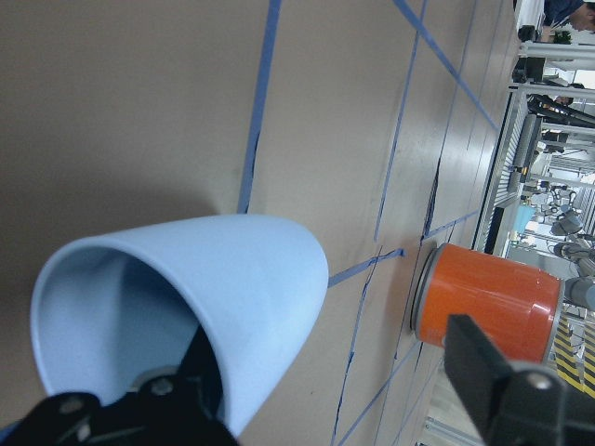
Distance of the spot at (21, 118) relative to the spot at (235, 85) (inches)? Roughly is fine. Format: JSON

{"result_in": 4}

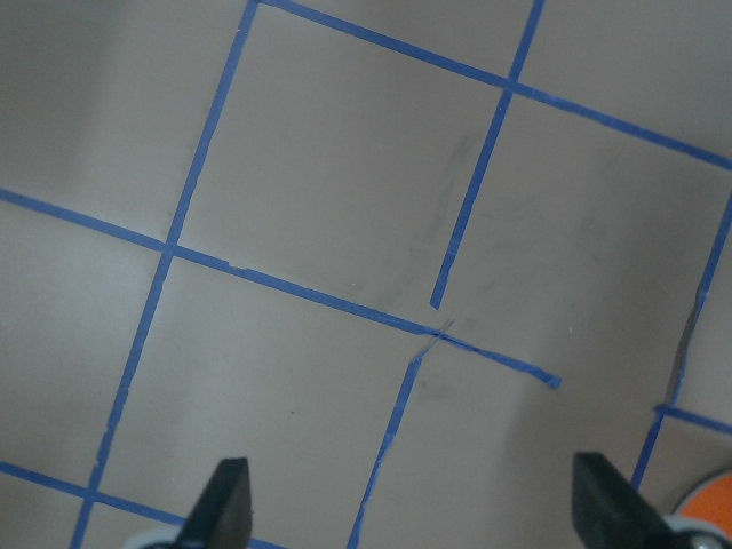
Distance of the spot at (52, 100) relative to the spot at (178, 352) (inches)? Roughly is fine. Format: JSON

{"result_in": 10}

